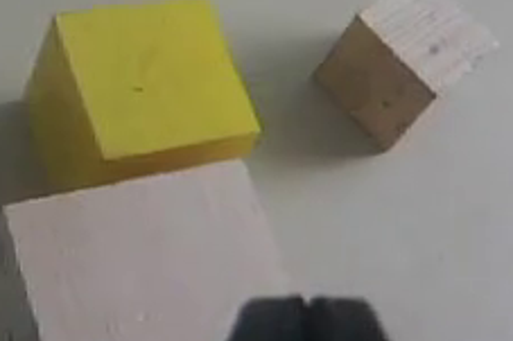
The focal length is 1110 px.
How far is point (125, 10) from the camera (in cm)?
39.5
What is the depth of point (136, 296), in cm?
32.2
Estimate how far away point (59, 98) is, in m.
0.39
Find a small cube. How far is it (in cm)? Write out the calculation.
Pixel: (412, 44)
Edges: (343, 109), (454, 3)
Size in the image = √((454 - 343)² + (109 - 3)²) = 153 px
Physical size ≈ 6.6 cm
Depth = focal length × physical size / size in the image = 1110 × 6.6 / 153 = 47.9 cm
